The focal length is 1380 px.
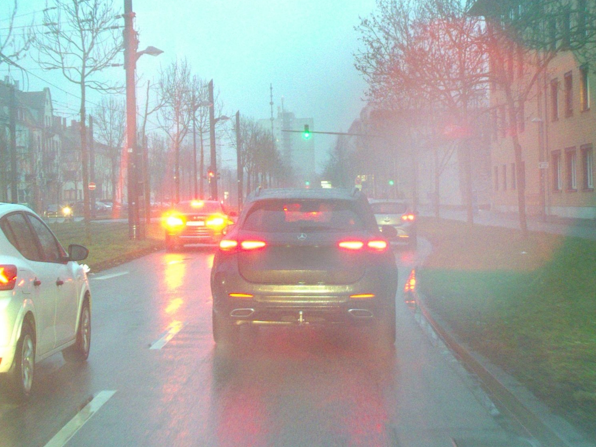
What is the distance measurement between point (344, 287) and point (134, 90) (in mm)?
26392

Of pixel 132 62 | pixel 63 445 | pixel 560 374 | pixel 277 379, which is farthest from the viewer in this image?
pixel 132 62

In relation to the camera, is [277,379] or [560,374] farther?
[277,379]

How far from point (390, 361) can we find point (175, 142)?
2.87m

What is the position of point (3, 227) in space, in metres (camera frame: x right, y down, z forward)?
(-1.98, 0.03, 9.29)

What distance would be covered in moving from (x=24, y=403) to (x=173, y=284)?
3.86 m

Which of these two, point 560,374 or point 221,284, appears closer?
point 560,374

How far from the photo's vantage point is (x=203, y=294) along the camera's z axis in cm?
1291

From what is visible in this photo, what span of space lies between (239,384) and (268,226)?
58.5 inches

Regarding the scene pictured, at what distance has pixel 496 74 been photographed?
37.6 meters

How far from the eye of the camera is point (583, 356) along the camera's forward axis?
39.7 ft

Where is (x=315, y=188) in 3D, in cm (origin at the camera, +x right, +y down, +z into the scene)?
(17, -33, 1290)

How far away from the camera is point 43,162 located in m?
9.23

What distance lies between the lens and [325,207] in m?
13.0

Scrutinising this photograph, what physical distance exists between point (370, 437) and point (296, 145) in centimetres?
279

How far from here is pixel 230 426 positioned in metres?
12.9

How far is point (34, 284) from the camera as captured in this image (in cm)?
1015

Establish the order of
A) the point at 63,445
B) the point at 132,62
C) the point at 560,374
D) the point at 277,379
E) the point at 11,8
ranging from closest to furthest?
the point at 63,445 < the point at 560,374 < the point at 277,379 < the point at 11,8 < the point at 132,62

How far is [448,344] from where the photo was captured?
12.9 m

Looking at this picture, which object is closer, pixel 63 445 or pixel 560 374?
pixel 63 445

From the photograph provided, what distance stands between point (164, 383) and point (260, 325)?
40.6 inches

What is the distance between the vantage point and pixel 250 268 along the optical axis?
508 inches

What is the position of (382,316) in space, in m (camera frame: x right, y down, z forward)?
(0.79, 0.86, 12.86)
